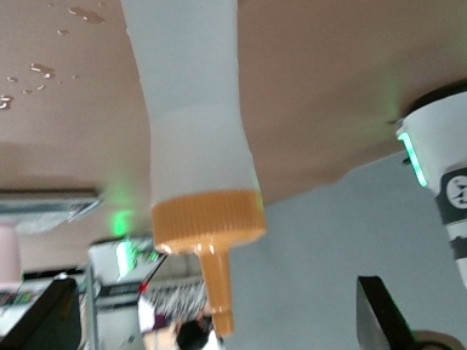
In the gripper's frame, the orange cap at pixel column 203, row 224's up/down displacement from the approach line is 7 mm up.
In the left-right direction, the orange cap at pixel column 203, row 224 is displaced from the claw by 9 mm left.
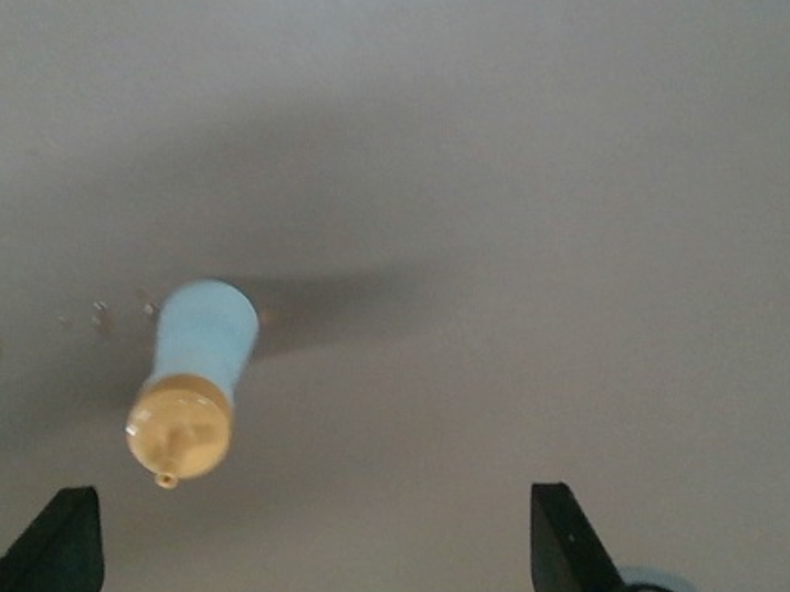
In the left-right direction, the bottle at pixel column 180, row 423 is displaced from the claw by 86 mm left.
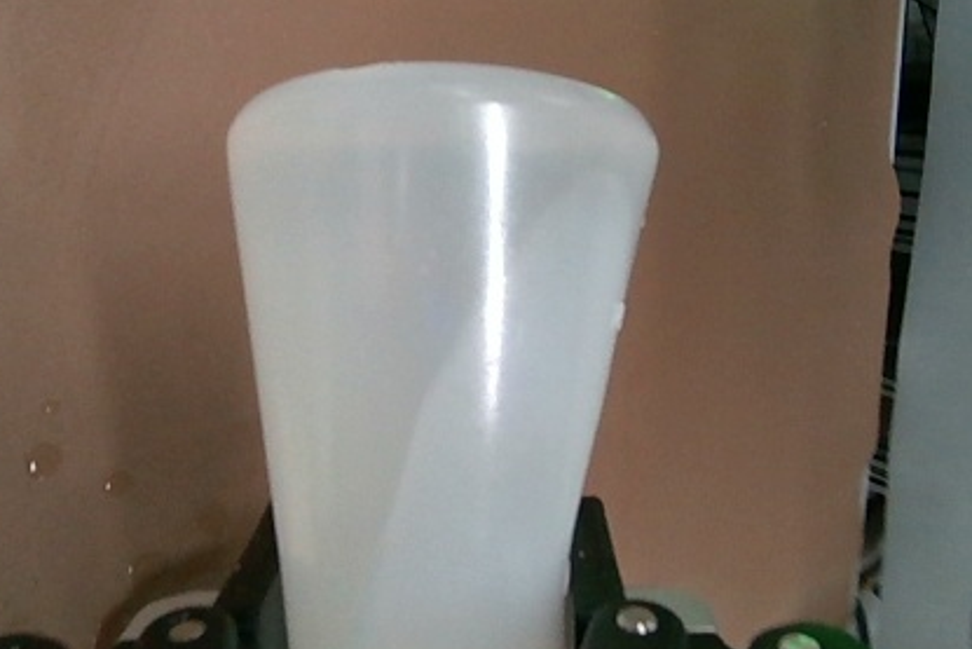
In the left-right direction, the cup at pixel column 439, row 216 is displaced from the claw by 3 mm right.
